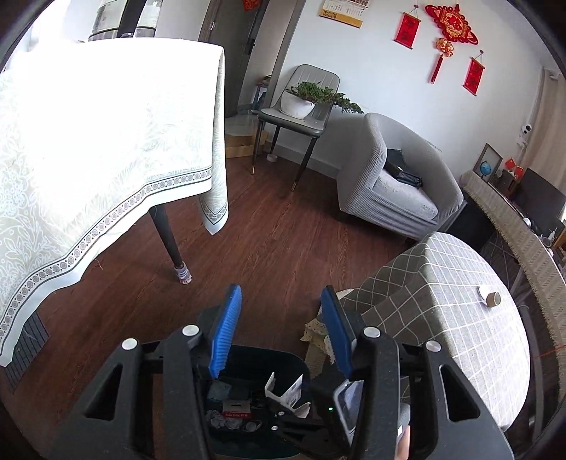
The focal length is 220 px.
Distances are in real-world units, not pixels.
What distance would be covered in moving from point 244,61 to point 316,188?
1922 millimetres

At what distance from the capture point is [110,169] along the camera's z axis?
20.6cm

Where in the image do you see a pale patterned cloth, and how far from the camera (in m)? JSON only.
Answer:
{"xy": [106, 159], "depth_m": 0.193}

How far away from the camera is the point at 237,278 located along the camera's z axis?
31.56 inches

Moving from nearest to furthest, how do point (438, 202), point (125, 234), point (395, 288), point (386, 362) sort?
1. point (386, 362)
2. point (395, 288)
3. point (125, 234)
4. point (438, 202)

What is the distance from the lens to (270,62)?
199.8 cm

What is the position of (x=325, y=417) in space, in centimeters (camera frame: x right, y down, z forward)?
(3.7, 15.5, 13.3)

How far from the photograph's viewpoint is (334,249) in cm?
108.0

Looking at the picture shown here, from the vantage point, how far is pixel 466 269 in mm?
340

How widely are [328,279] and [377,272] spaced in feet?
1.587

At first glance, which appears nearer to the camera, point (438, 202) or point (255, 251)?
point (255, 251)

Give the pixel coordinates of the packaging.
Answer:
[287,389]

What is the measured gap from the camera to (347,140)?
4.894 ft

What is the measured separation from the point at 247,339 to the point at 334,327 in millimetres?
634

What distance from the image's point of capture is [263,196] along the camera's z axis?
4.125 ft

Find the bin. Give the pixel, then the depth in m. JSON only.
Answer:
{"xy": [255, 357], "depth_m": 0.403}

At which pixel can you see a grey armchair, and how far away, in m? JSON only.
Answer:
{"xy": [396, 184], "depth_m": 1.058}

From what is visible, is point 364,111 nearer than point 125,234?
No

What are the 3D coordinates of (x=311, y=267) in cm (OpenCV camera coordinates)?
(13.5, 14.6, 95.2)

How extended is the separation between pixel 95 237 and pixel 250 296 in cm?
60.6

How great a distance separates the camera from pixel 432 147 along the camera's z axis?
1293mm
